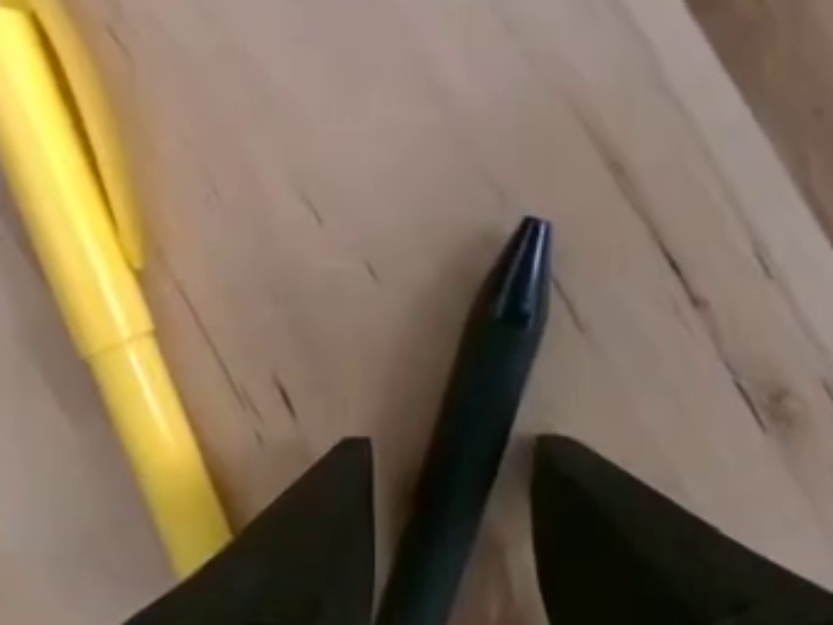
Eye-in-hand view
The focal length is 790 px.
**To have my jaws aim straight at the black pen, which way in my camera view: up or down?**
I'd say up.

